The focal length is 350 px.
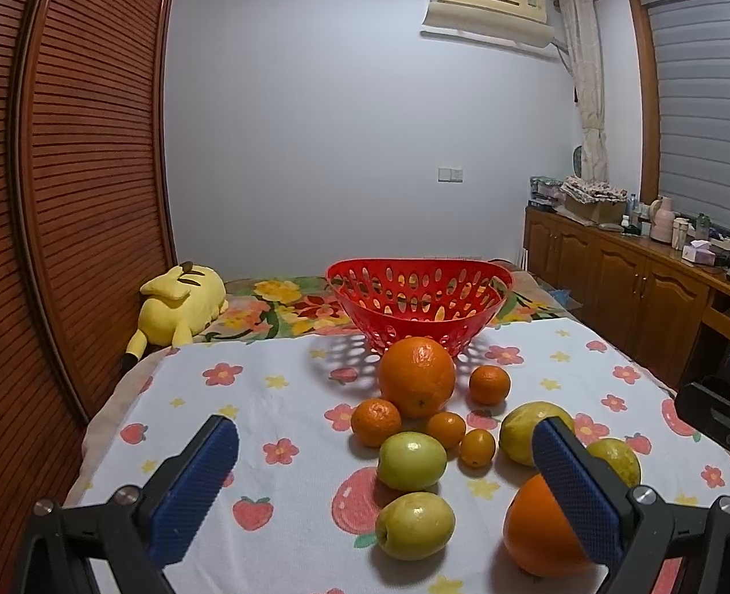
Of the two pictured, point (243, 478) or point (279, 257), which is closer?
point (243, 478)

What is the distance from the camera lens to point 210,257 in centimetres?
220.6

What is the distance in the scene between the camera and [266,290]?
142.6 cm

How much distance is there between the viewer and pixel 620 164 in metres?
1.673

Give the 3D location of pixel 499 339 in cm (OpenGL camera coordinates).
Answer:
(19.7, -6.2, -49.2)

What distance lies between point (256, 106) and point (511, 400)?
216.8cm

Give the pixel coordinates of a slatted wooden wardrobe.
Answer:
(45, 194)

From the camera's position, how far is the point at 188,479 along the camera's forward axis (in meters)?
0.072

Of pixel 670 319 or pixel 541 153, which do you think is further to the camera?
pixel 541 153

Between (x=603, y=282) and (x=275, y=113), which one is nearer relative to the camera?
(x=603, y=282)

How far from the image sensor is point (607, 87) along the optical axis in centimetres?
159.7

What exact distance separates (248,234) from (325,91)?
3.373 feet

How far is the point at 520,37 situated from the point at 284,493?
2680 mm

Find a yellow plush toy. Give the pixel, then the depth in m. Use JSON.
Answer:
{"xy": [179, 303], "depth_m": 0.944}

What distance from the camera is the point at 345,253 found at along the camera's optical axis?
2.305m

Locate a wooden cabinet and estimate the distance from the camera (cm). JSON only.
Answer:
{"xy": [647, 280], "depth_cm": 121.4}

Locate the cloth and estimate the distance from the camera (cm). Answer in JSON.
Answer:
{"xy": [286, 555], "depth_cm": 19.8}

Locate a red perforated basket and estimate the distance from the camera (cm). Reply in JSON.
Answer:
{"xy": [418, 297], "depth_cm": 55.9}

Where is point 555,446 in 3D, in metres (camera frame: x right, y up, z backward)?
(0.055, -0.043, -0.085)

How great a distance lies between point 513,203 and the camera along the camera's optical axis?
7.462 ft

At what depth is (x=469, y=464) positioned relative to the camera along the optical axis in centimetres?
27.2

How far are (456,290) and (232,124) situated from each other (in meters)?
1.990
